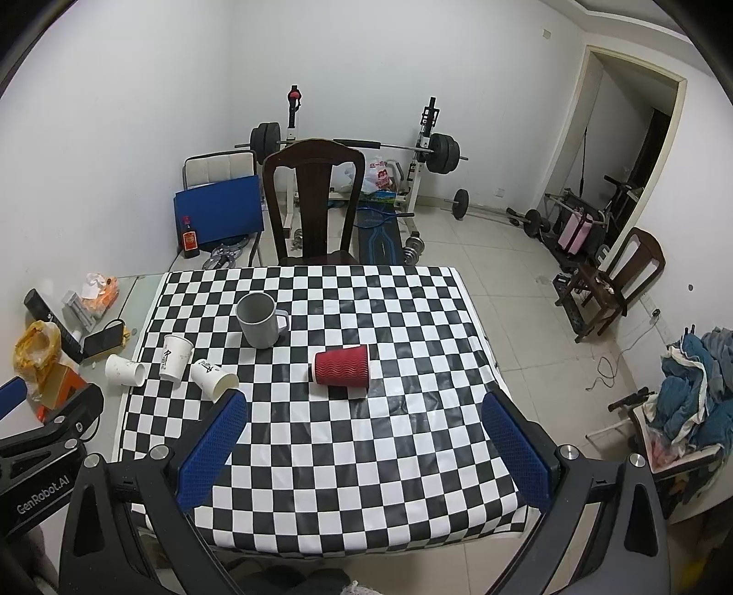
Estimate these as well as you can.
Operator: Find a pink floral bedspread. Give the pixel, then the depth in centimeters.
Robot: not visible
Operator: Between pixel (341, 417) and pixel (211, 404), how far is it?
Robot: about 26.8 cm
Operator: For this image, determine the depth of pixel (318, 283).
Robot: about 74.0 cm
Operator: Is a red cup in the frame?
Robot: yes
